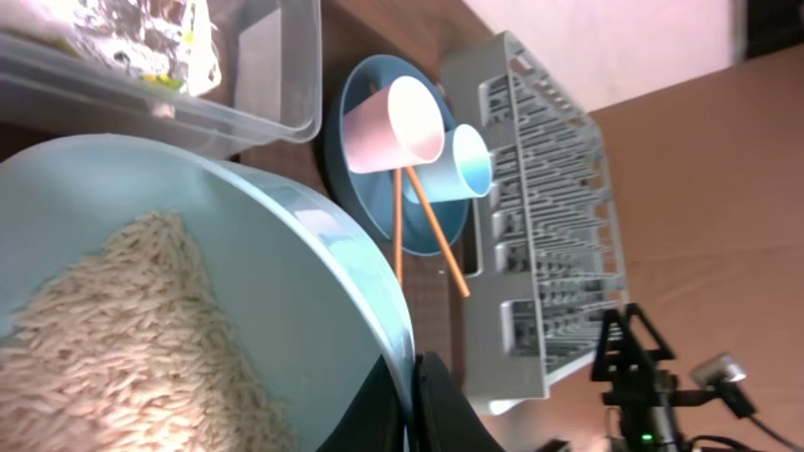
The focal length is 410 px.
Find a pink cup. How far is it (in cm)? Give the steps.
Pixel: (392, 136)
Endpoints: (385, 86), (398, 167)
Size in the image = √((398 − 385)² + (167 − 86)²) = 82 px
Physical size ≈ 6.8 cm
Depth = focal length × physical size / size in the image = 410 × 6.8 / 82 = 34.0 cm
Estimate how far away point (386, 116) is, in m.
0.32
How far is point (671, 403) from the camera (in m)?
0.43
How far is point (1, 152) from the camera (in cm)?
20.4
